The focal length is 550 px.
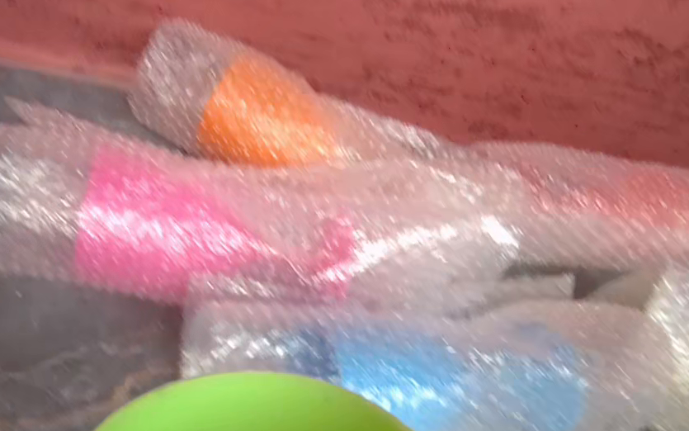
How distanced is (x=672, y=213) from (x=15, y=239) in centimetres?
51.5

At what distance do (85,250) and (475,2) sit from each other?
39.7cm

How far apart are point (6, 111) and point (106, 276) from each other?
0.697 feet

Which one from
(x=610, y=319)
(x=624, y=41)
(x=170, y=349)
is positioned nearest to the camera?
(x=170, y=349)

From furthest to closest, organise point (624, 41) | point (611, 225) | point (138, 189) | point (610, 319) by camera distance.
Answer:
point (624, 41)
point (611, 225)
point (610, 319)
point (138, 189)

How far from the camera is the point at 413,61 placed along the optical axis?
562mm

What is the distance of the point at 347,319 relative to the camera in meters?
0.320

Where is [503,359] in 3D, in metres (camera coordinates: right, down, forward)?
(0.088, 0.079, 0.335)

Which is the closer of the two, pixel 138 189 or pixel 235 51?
pixel 138 189

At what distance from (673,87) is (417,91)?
267mm

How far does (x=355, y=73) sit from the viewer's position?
56.1 centimetres

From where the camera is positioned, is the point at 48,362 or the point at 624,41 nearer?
the point at 48,362

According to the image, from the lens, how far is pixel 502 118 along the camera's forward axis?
63.7cm

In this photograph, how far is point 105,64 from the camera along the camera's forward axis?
0.494m

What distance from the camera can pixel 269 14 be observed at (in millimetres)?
499

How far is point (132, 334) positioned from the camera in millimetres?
339

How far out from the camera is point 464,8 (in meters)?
0.534

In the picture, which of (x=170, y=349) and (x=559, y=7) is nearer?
(x=170, y=349)

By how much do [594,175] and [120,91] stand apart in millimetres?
412

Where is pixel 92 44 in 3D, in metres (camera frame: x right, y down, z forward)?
(-0.230, -0.144, 0.486)

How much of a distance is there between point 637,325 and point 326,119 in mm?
247

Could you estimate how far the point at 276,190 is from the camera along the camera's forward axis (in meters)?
0.337

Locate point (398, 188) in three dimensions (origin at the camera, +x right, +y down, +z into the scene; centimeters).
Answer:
(3.0, -1.4, 36.3)
